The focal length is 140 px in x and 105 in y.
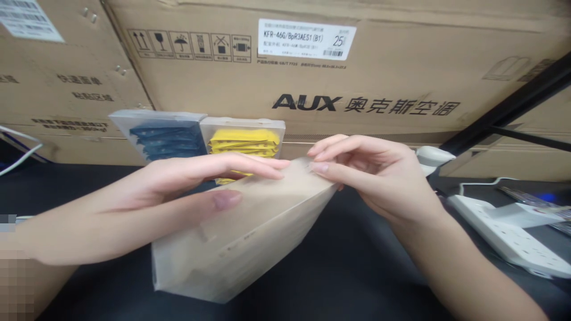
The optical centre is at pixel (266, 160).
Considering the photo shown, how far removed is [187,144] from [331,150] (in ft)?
0.901

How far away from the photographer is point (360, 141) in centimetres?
11.9

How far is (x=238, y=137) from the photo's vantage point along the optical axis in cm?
26.3

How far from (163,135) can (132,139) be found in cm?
6.5

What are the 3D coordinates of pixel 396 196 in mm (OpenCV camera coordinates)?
(96, 35, 104)

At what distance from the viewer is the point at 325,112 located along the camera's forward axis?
0.292m

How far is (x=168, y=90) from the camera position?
0.263m

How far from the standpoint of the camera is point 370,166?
14.2 cm

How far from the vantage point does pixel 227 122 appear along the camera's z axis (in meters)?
0.247

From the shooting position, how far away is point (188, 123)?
0.247 meters

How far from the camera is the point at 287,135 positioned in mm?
319

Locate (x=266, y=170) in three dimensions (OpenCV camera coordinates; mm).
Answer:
(-1, 8, 96)

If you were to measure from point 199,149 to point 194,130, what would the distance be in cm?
5.4

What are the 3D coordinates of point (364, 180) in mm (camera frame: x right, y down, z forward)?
(74, 19, 106)

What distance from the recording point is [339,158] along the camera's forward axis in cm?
15.5
